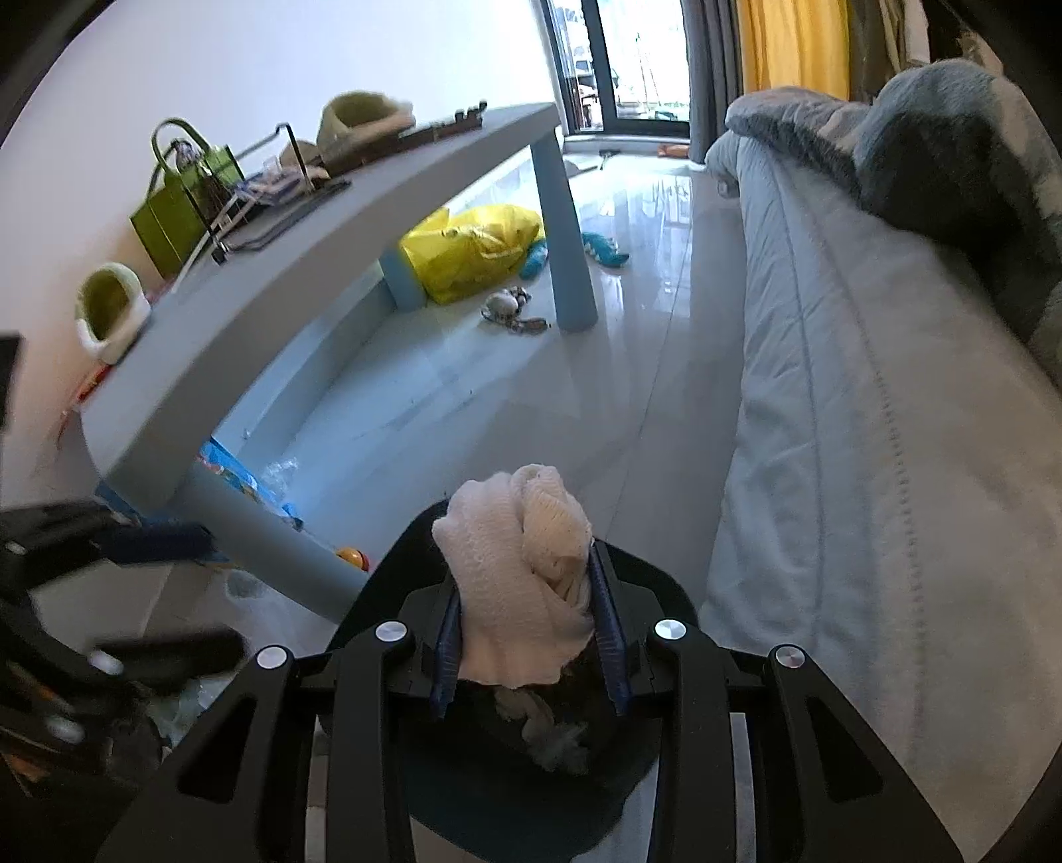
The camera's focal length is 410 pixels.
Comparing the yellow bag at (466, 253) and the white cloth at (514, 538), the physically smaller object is the white cloth.
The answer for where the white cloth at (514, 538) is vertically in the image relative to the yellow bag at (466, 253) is down.
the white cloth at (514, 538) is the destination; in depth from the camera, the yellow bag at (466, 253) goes closer
